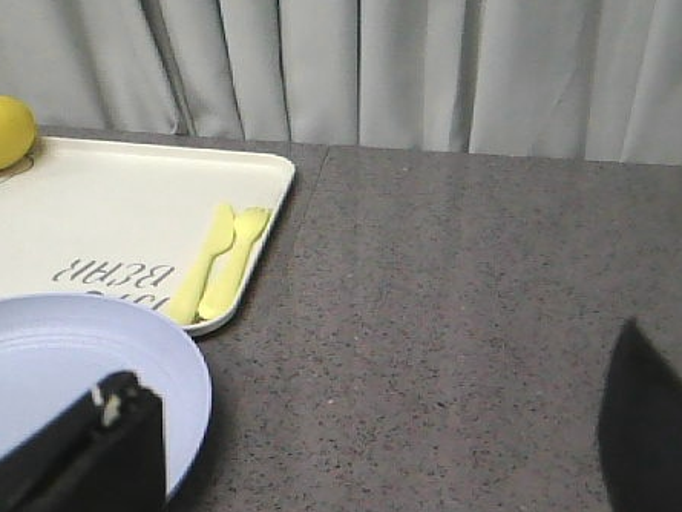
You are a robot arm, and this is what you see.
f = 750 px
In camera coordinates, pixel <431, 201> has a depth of 67.2 cm.
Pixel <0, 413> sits 45.6 cm from the camera.
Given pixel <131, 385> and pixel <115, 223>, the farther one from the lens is pixel <115, 223>.
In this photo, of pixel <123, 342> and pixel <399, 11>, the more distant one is pixel <399, 11>.
